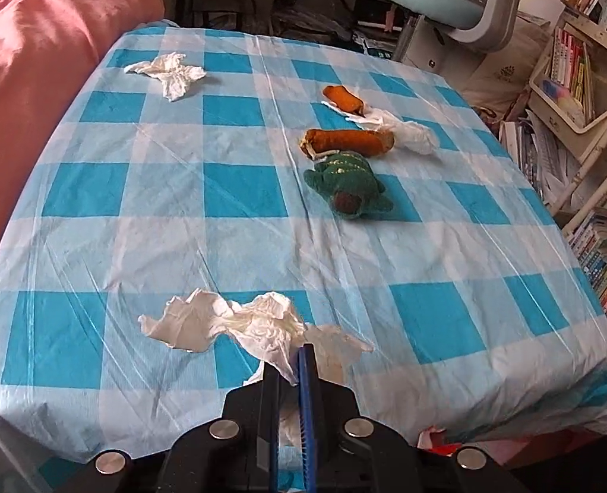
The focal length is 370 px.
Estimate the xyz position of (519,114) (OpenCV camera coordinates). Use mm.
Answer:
(640, -393, 896)

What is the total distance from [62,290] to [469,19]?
0.855 m

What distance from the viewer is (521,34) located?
2.449ft

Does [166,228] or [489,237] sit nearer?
[166,228]

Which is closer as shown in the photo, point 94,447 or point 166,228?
point 94,447

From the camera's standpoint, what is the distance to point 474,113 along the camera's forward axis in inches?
18.29

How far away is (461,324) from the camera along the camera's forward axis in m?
0.219

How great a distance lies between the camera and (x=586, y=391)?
25.5 centimetres

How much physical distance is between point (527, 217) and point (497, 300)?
0.143 meters

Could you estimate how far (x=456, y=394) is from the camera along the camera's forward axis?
0.183m

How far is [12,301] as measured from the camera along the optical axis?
0.151 meters

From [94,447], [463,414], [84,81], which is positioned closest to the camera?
[94,447]

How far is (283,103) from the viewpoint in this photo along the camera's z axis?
0.346m

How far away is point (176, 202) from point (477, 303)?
215mm

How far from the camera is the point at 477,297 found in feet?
0.780

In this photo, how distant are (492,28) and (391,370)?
754 millimetres

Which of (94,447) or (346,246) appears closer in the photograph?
(94,447)

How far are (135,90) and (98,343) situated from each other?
0.857ft

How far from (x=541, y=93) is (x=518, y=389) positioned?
0.919 meters

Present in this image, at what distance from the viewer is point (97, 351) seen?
0.151 meters

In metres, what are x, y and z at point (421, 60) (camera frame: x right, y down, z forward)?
(0.427, -0.667, 1.144)

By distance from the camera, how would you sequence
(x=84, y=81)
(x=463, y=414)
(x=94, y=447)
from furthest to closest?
(x=84, y=81) → (x=463, y=414) → (x=94, y=447)

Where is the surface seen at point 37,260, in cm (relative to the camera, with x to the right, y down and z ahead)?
(-15.3, 0.6, 17.1)
